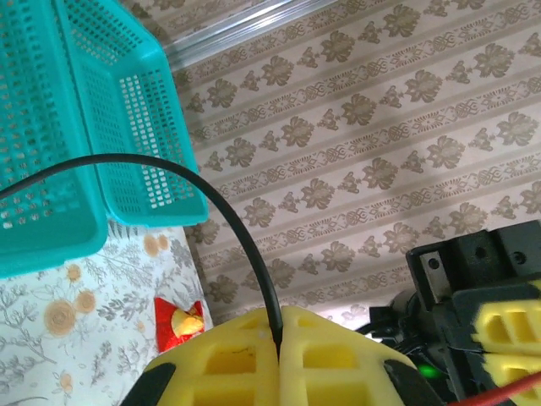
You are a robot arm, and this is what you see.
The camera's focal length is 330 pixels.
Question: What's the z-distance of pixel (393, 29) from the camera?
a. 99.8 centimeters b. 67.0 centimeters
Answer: b. 67.0 centimeters

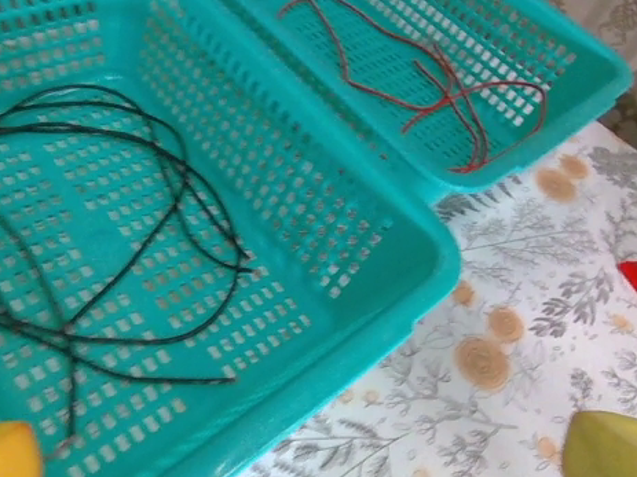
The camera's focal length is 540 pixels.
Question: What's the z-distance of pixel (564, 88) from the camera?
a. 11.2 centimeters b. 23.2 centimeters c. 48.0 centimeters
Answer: c. 48.0 centimeters

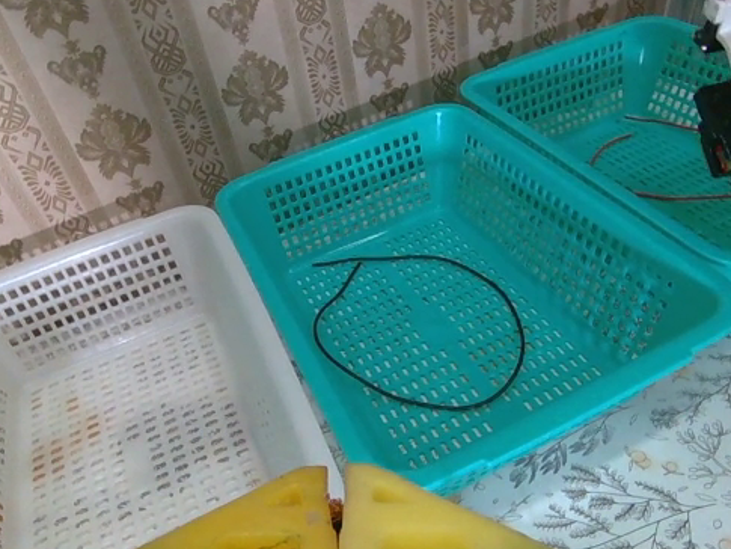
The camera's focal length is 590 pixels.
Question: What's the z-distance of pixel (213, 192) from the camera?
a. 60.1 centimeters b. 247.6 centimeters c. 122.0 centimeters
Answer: a. 60.1 centimeters

